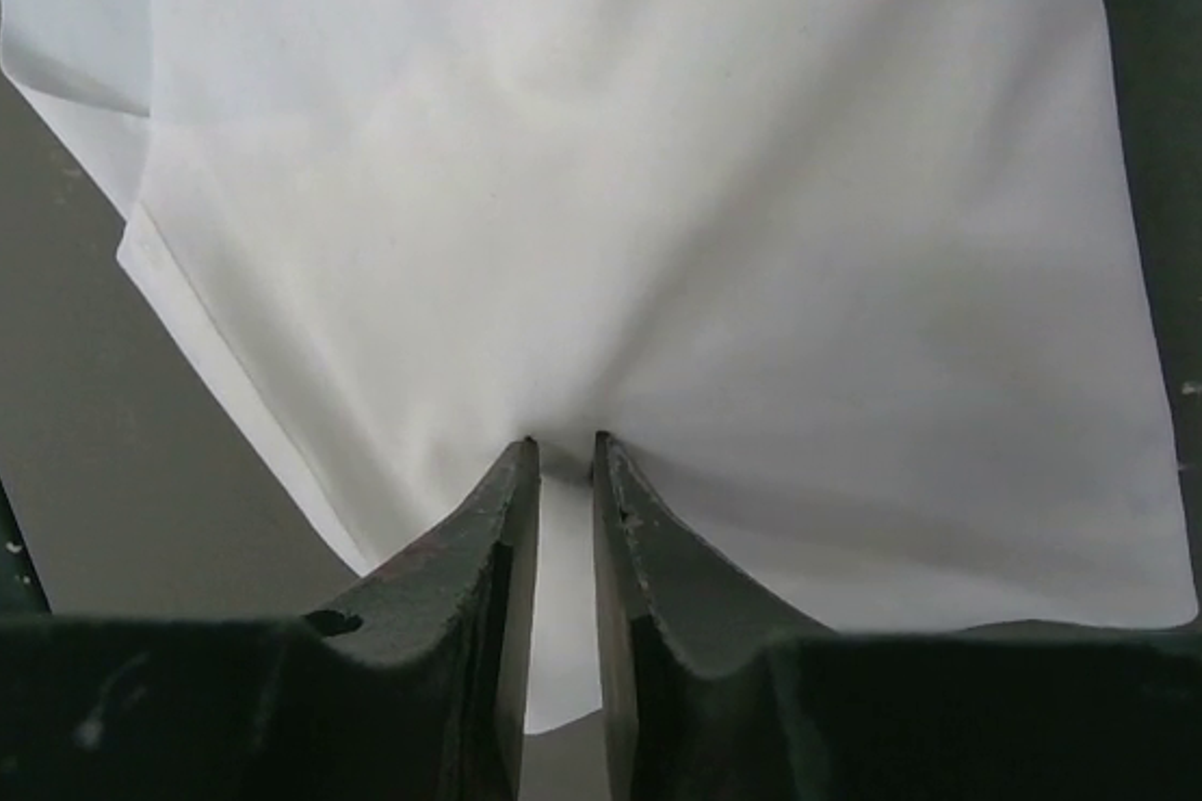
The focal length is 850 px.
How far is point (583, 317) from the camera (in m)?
0.140
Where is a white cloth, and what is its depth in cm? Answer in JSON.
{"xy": [689, 137], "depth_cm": 12.1}
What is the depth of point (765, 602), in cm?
8.1
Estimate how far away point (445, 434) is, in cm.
16.0
